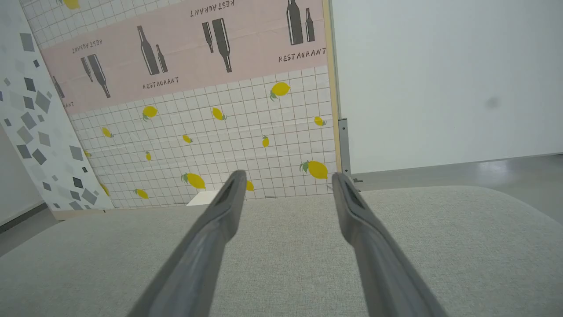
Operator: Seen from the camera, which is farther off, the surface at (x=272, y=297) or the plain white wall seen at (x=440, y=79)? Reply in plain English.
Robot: The plain white wall seen at (x=440, y=79) is further.
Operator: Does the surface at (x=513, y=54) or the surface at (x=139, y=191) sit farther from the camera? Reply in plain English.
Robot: The more distant is the surface at (x=139, y=191).
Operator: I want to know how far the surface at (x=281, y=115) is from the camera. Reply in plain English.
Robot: It's about 866 millimeters away.
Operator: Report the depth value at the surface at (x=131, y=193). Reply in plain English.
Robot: Maybe 1133 millimeters.
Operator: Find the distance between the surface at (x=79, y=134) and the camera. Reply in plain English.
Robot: Depth: 1038 millimeters.
